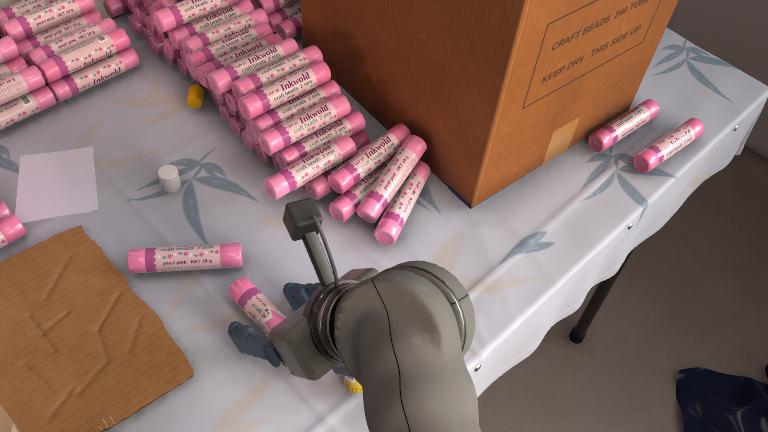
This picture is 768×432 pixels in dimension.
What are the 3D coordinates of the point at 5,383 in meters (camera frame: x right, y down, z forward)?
(-0.354, 0.157, 0.687)

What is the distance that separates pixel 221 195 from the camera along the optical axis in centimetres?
85.2

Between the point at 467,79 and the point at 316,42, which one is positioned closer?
the point at 467,79

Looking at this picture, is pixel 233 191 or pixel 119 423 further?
pixel 233 191

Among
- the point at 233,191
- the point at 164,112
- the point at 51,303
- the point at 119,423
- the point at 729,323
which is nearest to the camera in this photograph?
the point at 119,423

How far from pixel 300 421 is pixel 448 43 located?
40.2 cm

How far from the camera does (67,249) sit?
0.785 meters

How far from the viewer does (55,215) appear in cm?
81.6

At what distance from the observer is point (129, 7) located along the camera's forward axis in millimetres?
1010

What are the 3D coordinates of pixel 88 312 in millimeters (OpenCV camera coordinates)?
(-297, 97, 740)

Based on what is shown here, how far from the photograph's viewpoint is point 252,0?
1.023 metres

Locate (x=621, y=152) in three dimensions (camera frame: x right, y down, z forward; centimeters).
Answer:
(30.5, -8.1, 94.3)

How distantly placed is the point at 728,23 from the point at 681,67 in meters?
0.906

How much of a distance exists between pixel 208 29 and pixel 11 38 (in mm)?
233

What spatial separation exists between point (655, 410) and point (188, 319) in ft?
3.500

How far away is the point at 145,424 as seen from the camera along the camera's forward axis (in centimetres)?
67.8

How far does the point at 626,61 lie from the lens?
0.872 metres

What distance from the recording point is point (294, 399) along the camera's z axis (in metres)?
0.703

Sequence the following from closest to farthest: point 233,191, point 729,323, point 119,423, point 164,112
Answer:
1. point 119,423
2. point 233,191
3. point 164,112
4. point 729,323

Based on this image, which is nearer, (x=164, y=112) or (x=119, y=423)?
(x=119, y=423)

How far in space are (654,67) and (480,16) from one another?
0.467m

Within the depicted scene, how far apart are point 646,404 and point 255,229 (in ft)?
3.273

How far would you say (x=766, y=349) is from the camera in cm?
157.1
